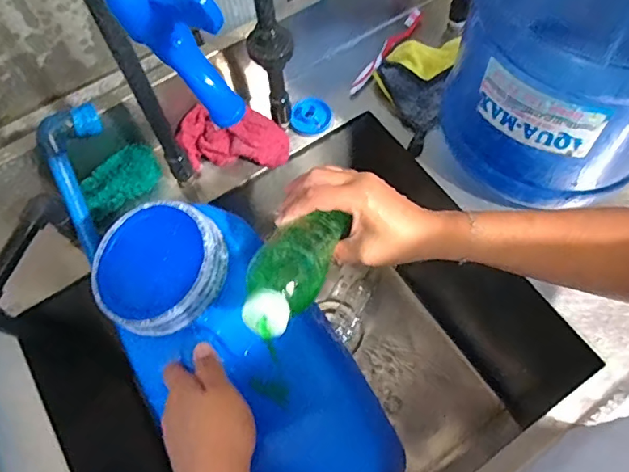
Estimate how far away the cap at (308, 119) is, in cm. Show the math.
Endpoints: (289, 118), (333, 118)
Real size ~ 6.0 cm
Size in pixels = 333 - 289 = 44 px
Focal length ~ 490 px
Depth = focal length * real size / size in pixels = 490 * 6.0 / 44 = 66.8 cm
